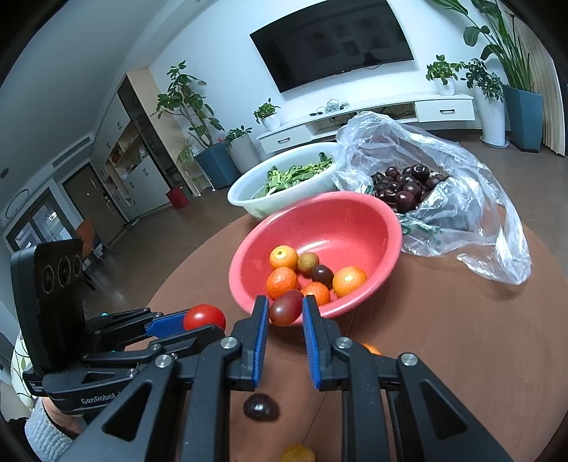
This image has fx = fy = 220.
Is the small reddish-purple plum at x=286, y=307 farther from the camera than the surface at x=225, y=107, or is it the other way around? the surface at x=225, y=107
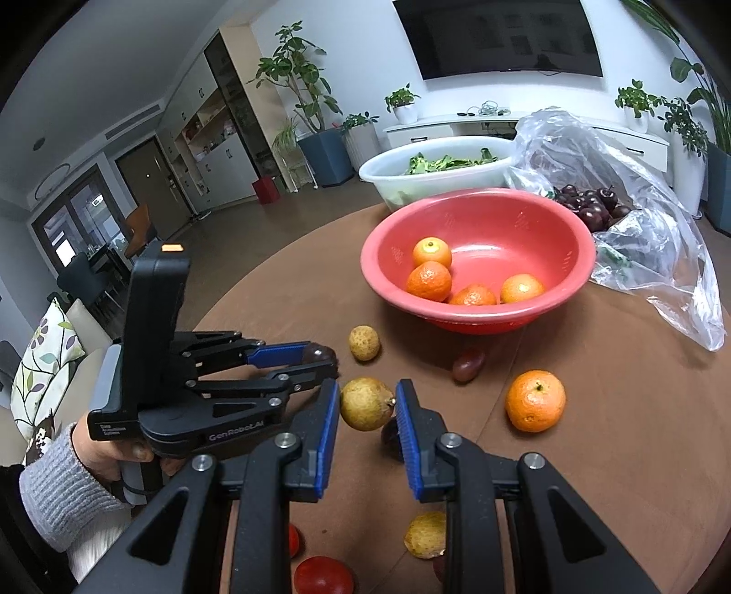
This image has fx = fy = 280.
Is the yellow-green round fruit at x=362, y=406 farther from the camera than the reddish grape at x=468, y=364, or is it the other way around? the reddish grape
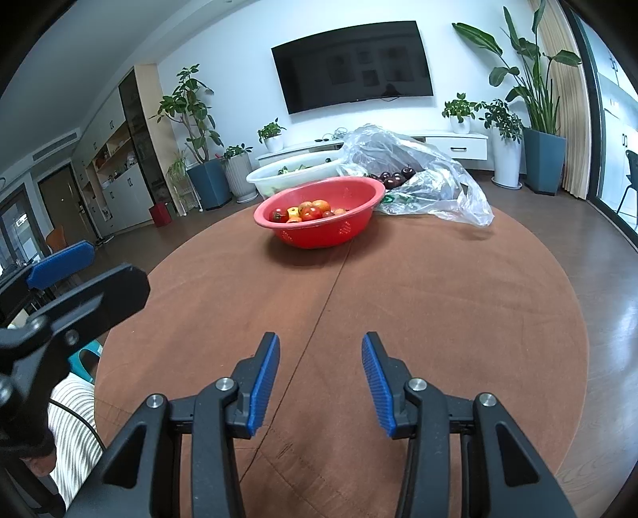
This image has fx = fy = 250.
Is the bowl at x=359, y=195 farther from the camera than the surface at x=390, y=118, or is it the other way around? the surface at x=390, y=118
